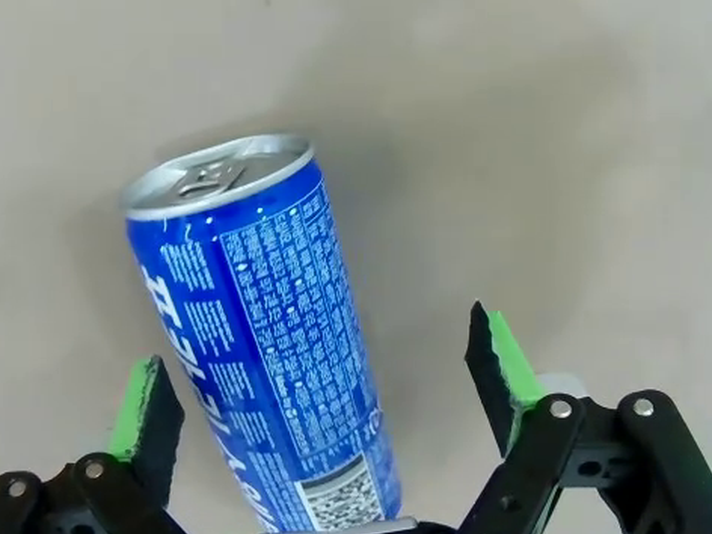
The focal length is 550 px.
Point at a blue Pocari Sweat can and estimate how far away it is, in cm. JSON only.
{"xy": [228, 220], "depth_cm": 11.4}
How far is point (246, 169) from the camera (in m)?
0.130
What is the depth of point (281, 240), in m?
0.117
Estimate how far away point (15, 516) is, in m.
0.078
